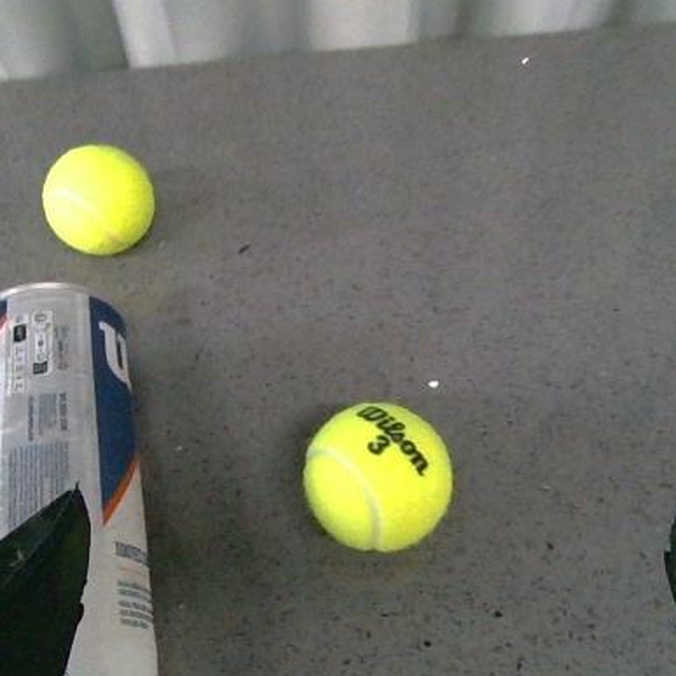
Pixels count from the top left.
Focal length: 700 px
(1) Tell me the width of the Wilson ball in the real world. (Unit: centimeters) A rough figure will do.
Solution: 7
